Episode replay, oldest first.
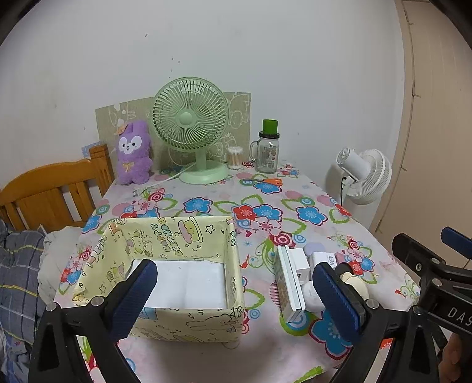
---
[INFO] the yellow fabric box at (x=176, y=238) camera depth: 279 mm
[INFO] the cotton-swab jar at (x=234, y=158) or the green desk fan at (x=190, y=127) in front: The green desk fan
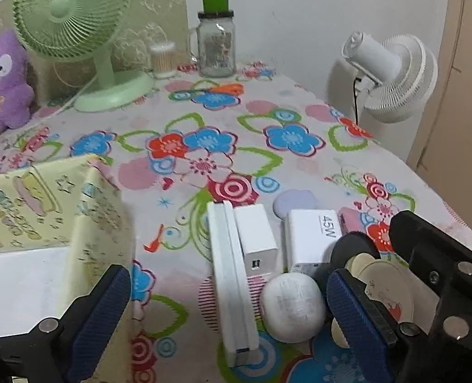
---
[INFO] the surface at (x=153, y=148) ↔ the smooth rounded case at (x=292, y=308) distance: 270 mm
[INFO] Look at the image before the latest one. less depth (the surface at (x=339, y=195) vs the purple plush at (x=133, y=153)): The purple plush at (x=133, y=153)
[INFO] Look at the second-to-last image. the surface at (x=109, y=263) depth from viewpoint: 218 mm
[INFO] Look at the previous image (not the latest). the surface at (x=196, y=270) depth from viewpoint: 290 mm
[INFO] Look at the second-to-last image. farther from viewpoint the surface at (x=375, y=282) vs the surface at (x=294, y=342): The surface at (x=375, y=282)
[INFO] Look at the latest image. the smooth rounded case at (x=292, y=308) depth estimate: 178 mm
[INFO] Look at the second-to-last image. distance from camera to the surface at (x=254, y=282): 279 mm
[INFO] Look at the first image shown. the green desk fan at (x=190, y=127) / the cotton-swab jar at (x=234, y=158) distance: 254 mm
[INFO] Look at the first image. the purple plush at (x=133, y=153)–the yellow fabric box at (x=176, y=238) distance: 424 mm
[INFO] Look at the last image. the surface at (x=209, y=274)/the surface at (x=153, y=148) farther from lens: The surface at (x=153, y=148)
